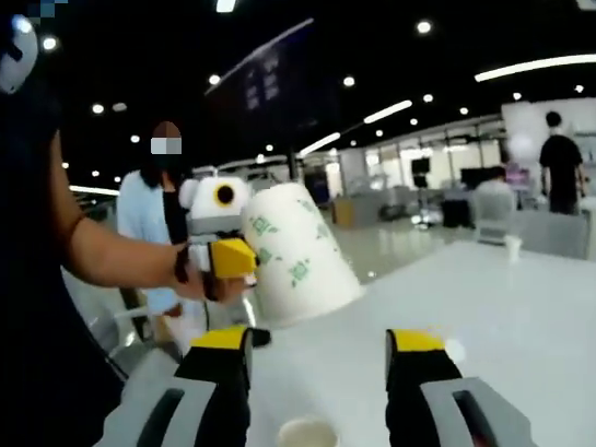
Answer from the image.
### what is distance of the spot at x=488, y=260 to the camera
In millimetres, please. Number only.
690

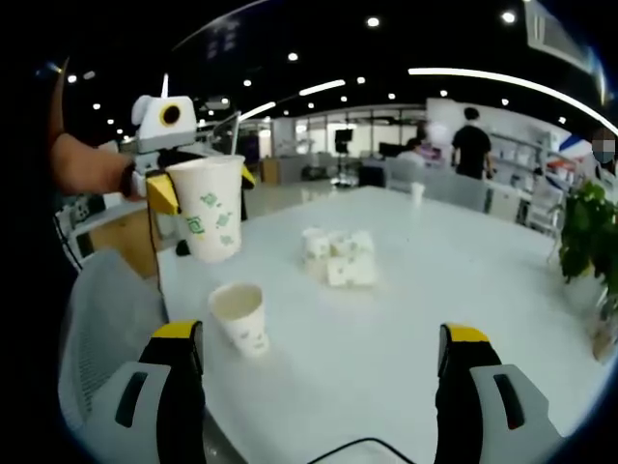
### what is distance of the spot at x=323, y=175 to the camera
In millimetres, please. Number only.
6014

